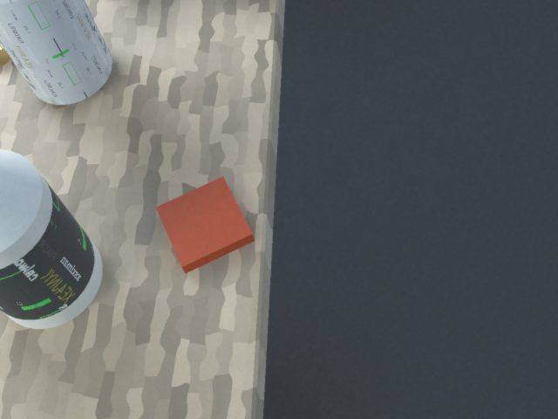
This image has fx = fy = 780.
What is the depth value of the tile at 205,224? -> 47.1cm
distance camera pixel 215,173 -> 50.0cm
So is pixel 63,190 further from the camera than 24cm, would you say? Yes or no? -> yes
Of pixel 314,2 and pixel 555,283, which is a longer way from the camera? -> pixel 314,2
Quick one: depth of pixel 493,195? -> 136.3cm
How far does pixel 54,48 lie from the point of view of this shot? -> 49.1cm
depth from camera for pixel 18,17 -> 46.3cm
